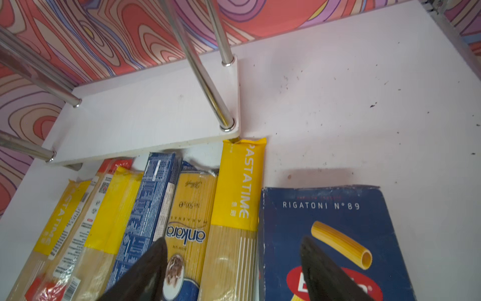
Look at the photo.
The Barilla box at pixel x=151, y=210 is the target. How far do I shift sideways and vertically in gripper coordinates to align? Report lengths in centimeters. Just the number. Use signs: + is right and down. [-14.2, 14.3]
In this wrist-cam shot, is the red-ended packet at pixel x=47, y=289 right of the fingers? No.
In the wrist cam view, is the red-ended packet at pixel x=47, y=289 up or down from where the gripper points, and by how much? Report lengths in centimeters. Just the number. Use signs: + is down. 26.3
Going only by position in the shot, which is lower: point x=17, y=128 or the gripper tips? The gripper tips.
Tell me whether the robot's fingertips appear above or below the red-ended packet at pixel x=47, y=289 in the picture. Above.
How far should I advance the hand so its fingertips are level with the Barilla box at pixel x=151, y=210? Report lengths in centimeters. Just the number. 16.8
